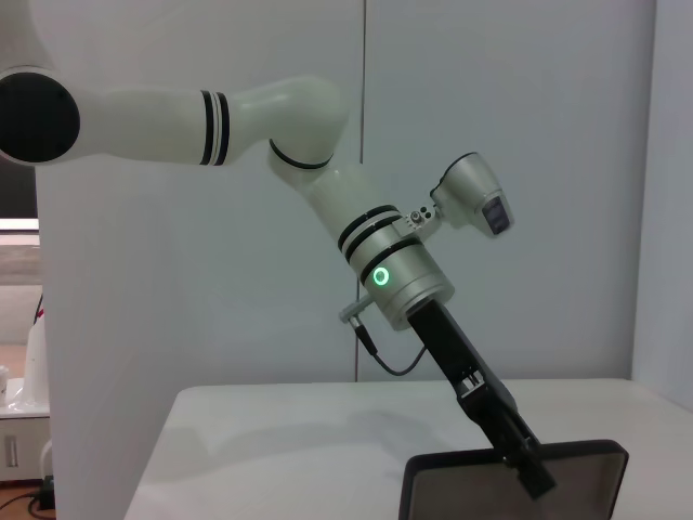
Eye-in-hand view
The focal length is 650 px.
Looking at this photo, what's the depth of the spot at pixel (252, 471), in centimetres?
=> The camera is 58.5 cm from the spot at pixel (252, 471).
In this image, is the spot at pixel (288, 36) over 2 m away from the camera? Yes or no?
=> No
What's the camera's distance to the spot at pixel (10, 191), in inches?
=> That's 184.3 in.
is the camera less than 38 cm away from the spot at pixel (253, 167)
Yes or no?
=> No
